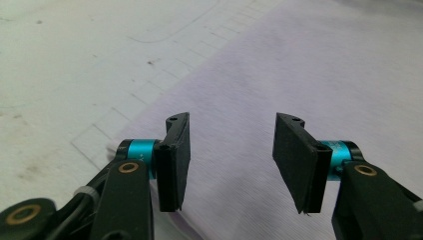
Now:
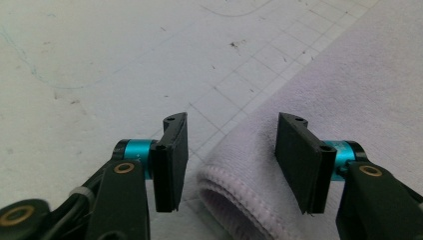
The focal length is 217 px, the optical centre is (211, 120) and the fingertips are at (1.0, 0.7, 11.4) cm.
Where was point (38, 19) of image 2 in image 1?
out of view
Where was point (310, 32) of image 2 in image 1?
[210, 49]
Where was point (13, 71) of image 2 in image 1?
out of view
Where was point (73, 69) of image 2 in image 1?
[16, 92]
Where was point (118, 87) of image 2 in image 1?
[55, 102]
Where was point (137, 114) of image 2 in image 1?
[70, 120]
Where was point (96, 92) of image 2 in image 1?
[36, 107]
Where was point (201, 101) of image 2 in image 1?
[122, 105]
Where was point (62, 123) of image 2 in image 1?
[6, 132]
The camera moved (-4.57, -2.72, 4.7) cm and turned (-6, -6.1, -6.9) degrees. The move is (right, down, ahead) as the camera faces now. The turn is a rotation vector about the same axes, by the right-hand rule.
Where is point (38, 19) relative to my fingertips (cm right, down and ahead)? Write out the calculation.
Same point in image 1: out of view, so can't triangulate
Estimated depth ≈ 17.7 cm
Right of the camera ≈ -14.3 cm
Down from the camera ≈ -8.3 cm
Offset = (right, down, depth) − fingertips = (-14.3, -8.3, 17.7) − (1.0, 0.7, 11.4) = (-15.3, -9.0, 6.3) cm
Between the fingers? no
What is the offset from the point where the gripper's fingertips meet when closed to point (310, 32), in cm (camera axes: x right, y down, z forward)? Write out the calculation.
Same point in image 1: (210, 49)
Lens distortion: small
Without the rotation = (210, 49) rotated by (6, 6.1, 6.9) degrees = (244, 24)
Shift in x = 244 − 310 = -66 px
Pixels from centre = 244 − 211 = 33 px
Depth = (focal length × move right − pixels from centre × move ahead) / shift = (217 × (-4.57) − 33 × 4.7) / (-66) = (-991.69 − 155.1) / (-66) = -1146.79 / (-66) = 17.4 cm
Right of the camera = (x − centre x) × depth / focal length = (310 − 211) × 17.4 / 217 = 7.9 cm
Down from the camera = (y − centre y) × depth / focal length = (32 − 120) × 17.4 / 217 = -7.1 cm
Offset = (right, down, depth) − fingertips = (7.9, -7.1, 17.4) − (1.0, 0.7, 11.4) = (6.9, -7.8, 6.0) cm
Between the fingers? no
